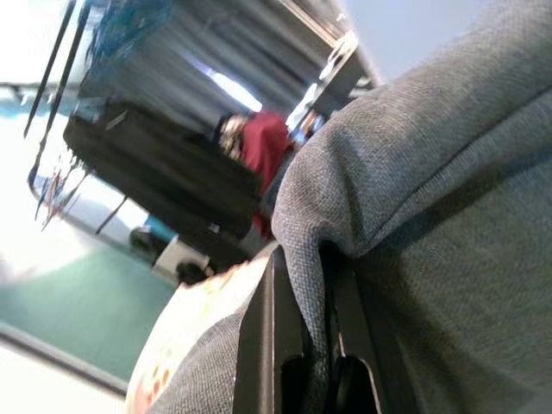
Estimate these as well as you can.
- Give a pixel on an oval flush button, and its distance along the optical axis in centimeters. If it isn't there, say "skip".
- skip
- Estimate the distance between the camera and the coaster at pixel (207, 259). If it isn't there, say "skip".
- skip
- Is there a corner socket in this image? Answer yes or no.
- no
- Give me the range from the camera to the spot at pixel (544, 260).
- Looks like 8.5 cm.
